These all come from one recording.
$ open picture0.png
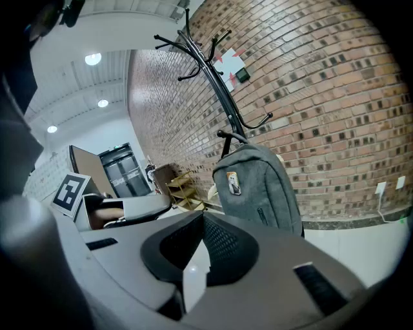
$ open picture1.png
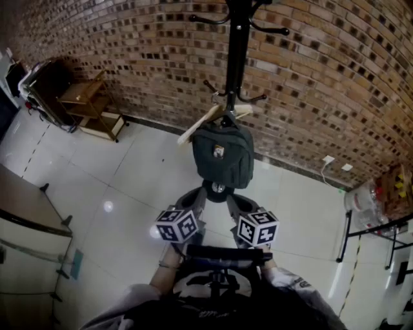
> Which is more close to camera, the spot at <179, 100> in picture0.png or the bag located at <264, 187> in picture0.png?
The bag located at <264, 187> in picture0.png.
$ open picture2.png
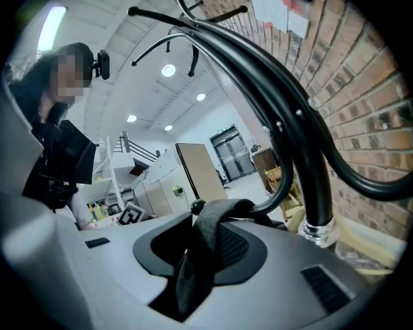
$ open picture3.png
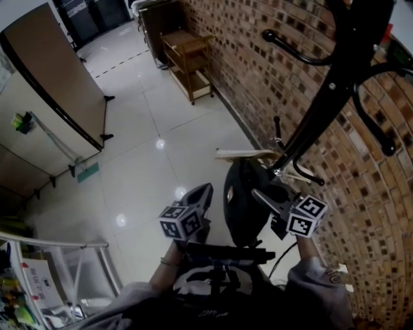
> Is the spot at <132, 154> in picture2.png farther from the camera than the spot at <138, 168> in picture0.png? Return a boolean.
False
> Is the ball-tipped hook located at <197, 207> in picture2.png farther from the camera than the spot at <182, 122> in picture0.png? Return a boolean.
False
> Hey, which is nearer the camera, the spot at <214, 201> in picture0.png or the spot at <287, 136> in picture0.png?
The spot at <287, 136> in picture0.png.
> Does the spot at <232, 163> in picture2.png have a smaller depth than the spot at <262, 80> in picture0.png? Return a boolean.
False
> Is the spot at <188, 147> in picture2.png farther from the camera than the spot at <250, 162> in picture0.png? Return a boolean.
True
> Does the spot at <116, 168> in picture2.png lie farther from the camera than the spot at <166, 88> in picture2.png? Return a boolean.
False
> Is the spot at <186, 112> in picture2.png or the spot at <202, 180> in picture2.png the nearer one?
The spot at <202, 180> in picture2.png.
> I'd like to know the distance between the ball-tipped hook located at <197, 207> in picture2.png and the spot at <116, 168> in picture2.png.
388.3 centimeters.
